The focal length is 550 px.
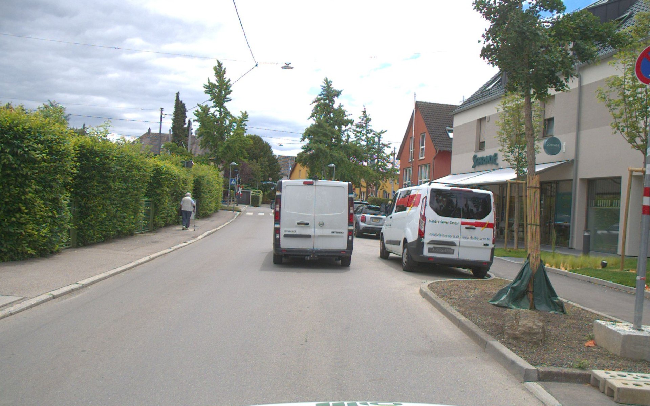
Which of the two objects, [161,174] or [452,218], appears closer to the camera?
[452,218]

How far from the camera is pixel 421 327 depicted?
21.8ft

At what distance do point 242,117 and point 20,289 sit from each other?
162 ft

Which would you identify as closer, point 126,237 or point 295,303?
point 295,303

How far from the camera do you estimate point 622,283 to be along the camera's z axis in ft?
36.7

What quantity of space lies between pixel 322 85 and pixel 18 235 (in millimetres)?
46407

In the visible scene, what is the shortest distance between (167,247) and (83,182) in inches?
122

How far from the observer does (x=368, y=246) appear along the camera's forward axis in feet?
64.6

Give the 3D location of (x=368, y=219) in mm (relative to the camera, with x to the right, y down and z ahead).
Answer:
(1714, 825, 24361)

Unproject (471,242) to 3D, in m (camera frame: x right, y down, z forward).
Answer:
(3.08, 0.89, 11.99)

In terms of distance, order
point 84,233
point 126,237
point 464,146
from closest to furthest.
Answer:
point 84,233, point 126,237, point 464,146

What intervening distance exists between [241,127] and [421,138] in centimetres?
1913

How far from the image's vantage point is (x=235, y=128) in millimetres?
54317

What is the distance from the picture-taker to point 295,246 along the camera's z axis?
1192 centimetres

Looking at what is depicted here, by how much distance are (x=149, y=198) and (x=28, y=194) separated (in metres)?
10.7

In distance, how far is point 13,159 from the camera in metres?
9.90

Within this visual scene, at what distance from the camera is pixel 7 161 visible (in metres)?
9.85

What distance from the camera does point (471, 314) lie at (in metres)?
7.08

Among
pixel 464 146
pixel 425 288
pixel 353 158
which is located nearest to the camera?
pixel 425 288

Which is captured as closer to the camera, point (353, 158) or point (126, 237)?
point (126, 237)

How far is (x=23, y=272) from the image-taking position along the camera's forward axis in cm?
944

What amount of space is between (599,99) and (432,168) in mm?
23178

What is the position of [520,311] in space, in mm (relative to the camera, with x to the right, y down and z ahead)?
(2183, 1226, 6290)
